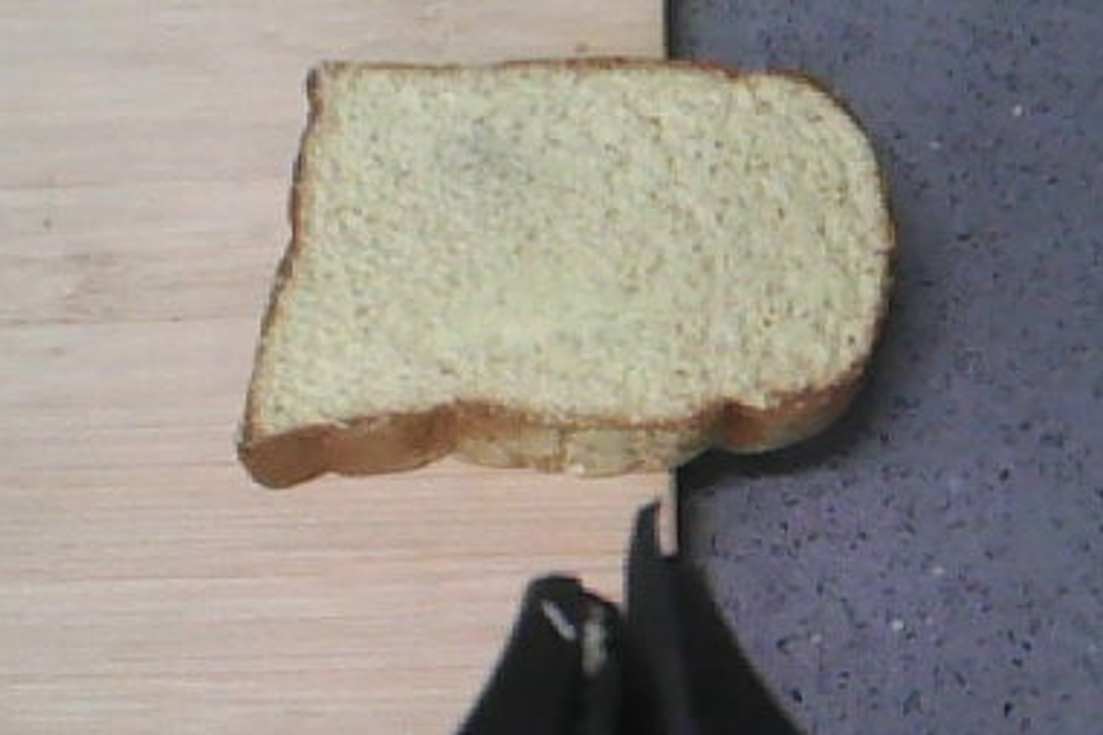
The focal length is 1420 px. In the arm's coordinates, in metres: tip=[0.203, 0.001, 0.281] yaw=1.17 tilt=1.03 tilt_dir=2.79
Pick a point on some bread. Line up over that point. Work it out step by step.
Bread: at (583, 264)
Going straight down, the gripper lands: below the picture
Offset right in the picture ≈ -0.018 m
Offset up in the picture ≈ 0.158 m
Picture right, in the arm's axes = (cos(yaw), sin(yaw)) = (cos(1.17), sin(1.17)) = (0.390, 0.921)
Picture up, in the arm's axes = (-sin(yaw), cos(yaw)) = (-0.921, 0.390)
Move = offset right · picture right + offset up · picture up = -0.018 · (0.390, 0.921) + 0.158 · (-0.921, 0.390) = (-0.153, 0.045) m
Goal = tip + move = (0.203, 0.001) + (-0.153, 0.045) = (0.050, 0.046) m
Length of the move = √((-0.153)² + 0.045²) = 0.159 m
Lined up before the move (within 0.02 m)? 0.159 ≥ 0.02, so no
